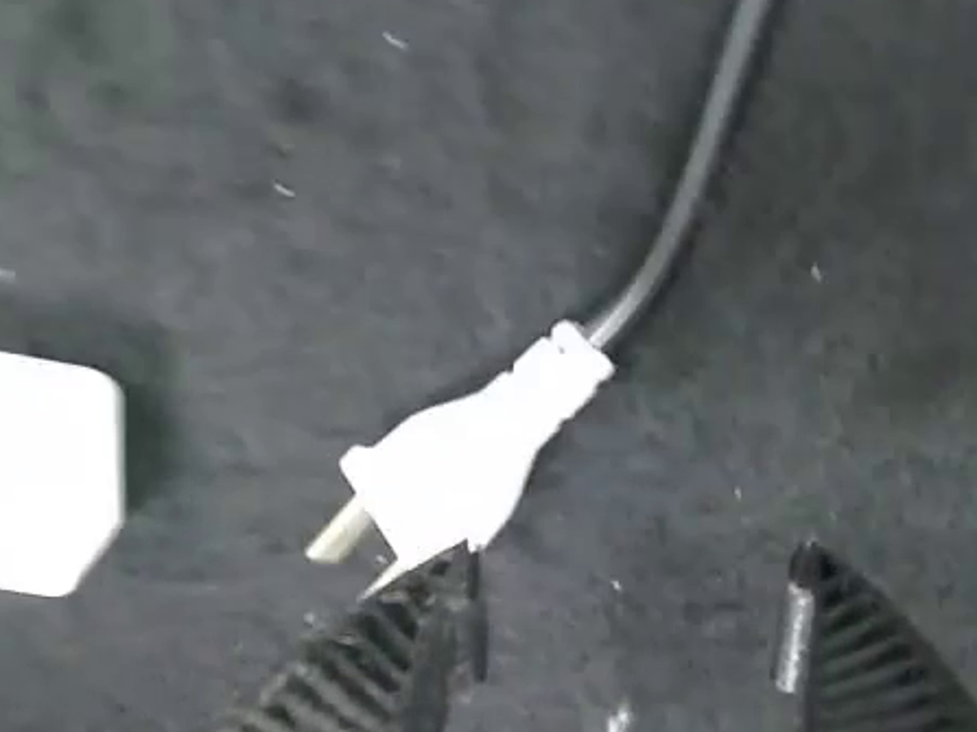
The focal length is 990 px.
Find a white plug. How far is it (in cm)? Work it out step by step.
Position in the image: (440, 481)
Edge pixels: (430, 409), (500, 527)
Span in pixels = √((500 - 430)² + (527 - 409)²) = 137 px
Physical span ≈ 2.0 cm
Distance = focal length × physical span / span in pixels = 990 × 2.0 / 137 = 14.5 cm
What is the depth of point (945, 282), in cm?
13.2
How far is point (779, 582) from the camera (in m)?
0.157
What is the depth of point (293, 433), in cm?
14.9
